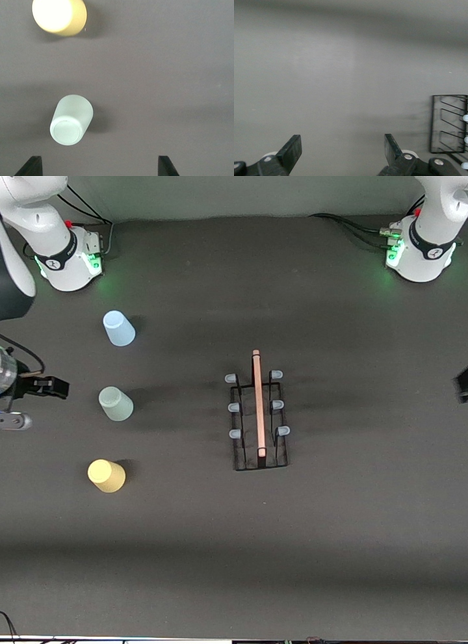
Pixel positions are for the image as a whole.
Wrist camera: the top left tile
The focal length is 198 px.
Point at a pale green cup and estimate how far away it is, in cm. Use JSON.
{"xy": [71, 119], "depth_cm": 31.5}
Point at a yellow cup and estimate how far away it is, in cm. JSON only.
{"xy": [57, 12], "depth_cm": 27.1}
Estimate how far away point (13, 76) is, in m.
0.385
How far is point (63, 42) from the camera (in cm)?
36.5
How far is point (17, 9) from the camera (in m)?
0.346
